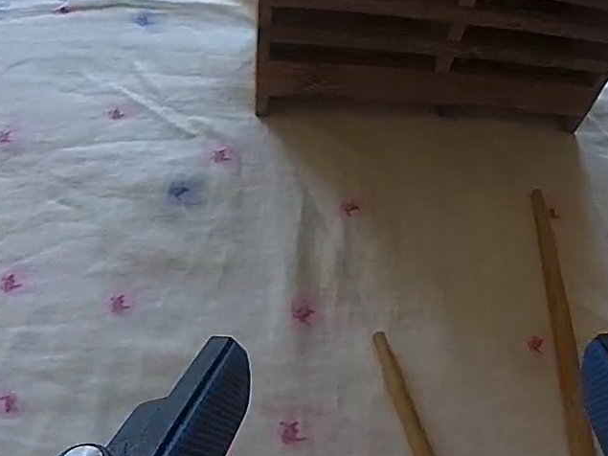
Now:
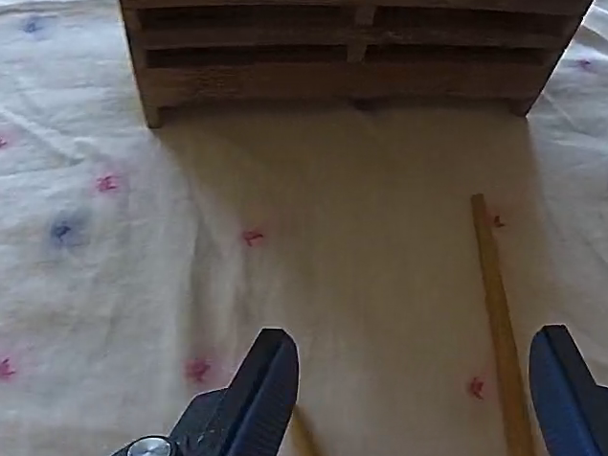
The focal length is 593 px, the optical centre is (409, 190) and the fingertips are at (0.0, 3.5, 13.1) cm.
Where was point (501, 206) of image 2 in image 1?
[555, 201]
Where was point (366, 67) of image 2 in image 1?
[449, 77]
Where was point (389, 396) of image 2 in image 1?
[464, 345]
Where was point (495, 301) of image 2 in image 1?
[551, 276]
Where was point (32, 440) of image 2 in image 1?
[144, 366]
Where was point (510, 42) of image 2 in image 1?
[567, 64]
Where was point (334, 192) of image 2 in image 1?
[418, 178]
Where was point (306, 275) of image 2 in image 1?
[395, 243]
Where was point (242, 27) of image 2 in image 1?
[356, 32]
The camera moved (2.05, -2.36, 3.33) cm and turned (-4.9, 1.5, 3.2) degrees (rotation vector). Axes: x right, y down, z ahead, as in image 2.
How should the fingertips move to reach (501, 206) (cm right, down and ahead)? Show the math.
Match in image 1: (555, 201)
Lens distortion: small
Corrected for the turn = (555, 201) rotated by (4.9, -1.5, -3.2) degrees = (538, 143)
Shift in y = 143 − 206 = -63 px
Pixels from centre = 143 − 190 = -47 px
Depth = (focal length × move down − pixels from centre × move ahead) / shift = (593 × (-2.36) − (-47) × 3.33) / (-63) = (-1399.48 − (-156.51)) / (-63) = -1242.97 / (-63) = 19.7 cm
Right of the camera = (x − centre x) × depth / focal length = (501 − 409) × 19.7 / 593 = 3.1 cm
Down from the camera = (y − centre y) × depth / focal length = (206 − 190) × 19.7 / 593 = 0.5 cm
From the fingertips = (right, down, depth) − fingertips = (3.1, 0.5, 19.7) − (0.0, 3.5, 13.1) = (3.1, -3.0, 6.6) cm
Between the fingers? no
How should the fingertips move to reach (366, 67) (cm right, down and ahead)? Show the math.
Match in image 1: (449, 77)
Lens distortion: small
Corrected for the turn = (449, 77) rotated by (4.9, -1.5, -3.2) degrees = (426, 22)
Shift in x = 426 − 366 = 60 px
Pixels from centre = 426 − 409 = 17 px
Depth = (focal length × move right − pixels from centre × move ahead) / shift = (593 × 2.05 − 17 × 3.33) / 60 = (1215.65 − 56.61) / 60 = 1159.04 / 60 = 19.3 cm
Right of the camera = (x − centre x) × depth / focal length = (366 − 409) × 19.3 / 593 = -1.4 cm
Down from the camera = (y − centre y) × depth / focal length = (67 − 190) × 19.3 / 593 = -4.0 cm
From the fingertips = (right, down, depth) − fingertips = (-1.4, -4.0, 19.3) − (0.0, 3.5, 13.1) = (-1.4, -7.5, 6.2) cm
Between the fingers? no
